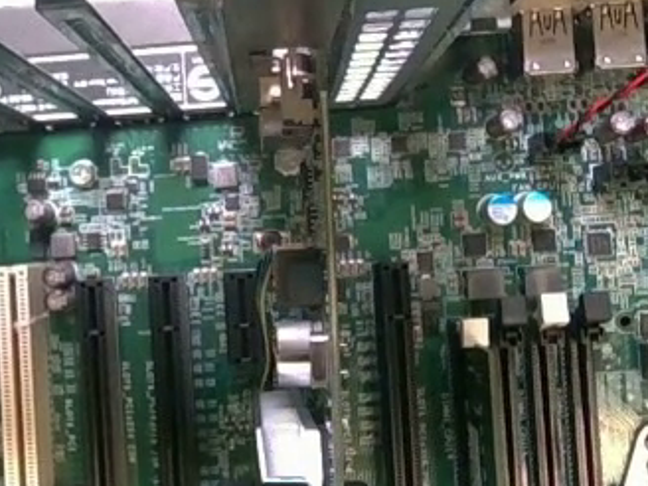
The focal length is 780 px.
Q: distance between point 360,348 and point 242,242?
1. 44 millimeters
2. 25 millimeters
1
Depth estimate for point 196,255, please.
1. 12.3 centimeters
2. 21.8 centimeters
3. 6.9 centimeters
2
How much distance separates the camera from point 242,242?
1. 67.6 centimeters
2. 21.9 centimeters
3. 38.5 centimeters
2
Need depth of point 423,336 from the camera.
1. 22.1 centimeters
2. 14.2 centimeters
1
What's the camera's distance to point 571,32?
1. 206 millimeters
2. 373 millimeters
1
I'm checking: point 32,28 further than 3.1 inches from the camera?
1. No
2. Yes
2
